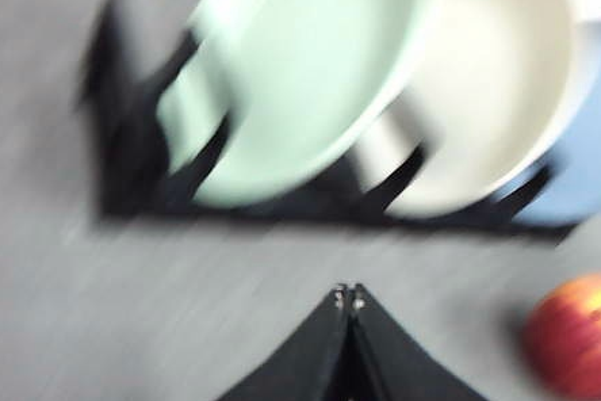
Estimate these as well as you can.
If this photo were rotated 90 degrees clockwise, would the round red-yellow apple end up nearer the top or bottom?
a. bottom
b. top
a.
Which side of the round red-yellow apple do I nudge, left or right, so it ends up closer to the middle of the image?
a. left
b. right
b.
